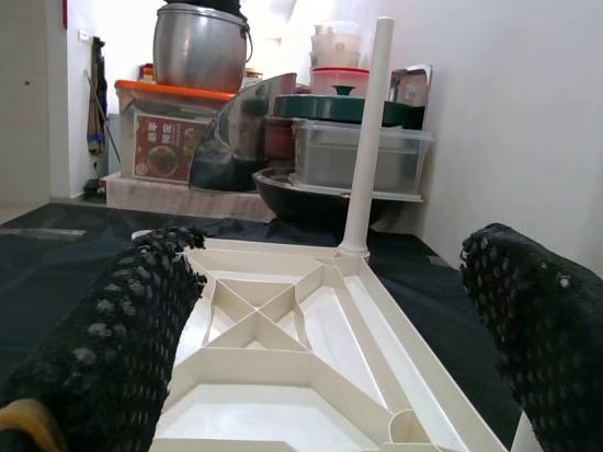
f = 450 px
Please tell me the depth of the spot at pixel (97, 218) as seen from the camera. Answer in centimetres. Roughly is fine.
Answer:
84
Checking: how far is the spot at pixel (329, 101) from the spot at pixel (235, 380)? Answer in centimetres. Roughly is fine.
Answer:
65
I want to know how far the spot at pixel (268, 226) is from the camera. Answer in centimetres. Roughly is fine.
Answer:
91
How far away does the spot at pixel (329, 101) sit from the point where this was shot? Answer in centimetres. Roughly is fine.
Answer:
90
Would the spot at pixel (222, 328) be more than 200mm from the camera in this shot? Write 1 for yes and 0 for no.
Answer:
1
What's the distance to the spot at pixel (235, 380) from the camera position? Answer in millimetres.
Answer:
391
